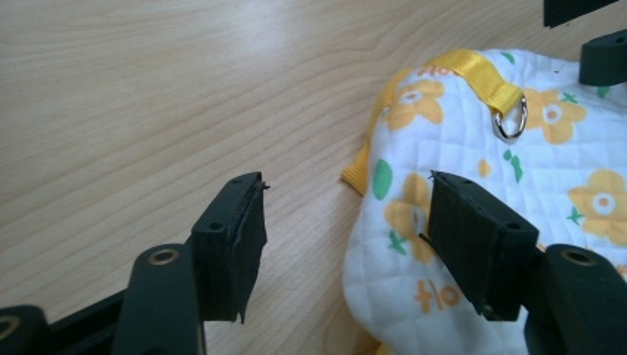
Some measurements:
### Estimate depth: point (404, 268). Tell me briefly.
Point (404, 268) sits about 9.0 centimeters away.

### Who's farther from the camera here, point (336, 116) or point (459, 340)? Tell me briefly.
Point (336, 116) is the farther one.

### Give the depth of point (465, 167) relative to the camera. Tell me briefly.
Point (465, 167) sits about 11.7 centimeters away.

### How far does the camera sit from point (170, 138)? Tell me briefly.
Estimated at 16.5 centimeters.

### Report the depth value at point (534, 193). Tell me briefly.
It's 13.3 centimeters away.

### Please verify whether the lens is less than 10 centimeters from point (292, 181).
Nope

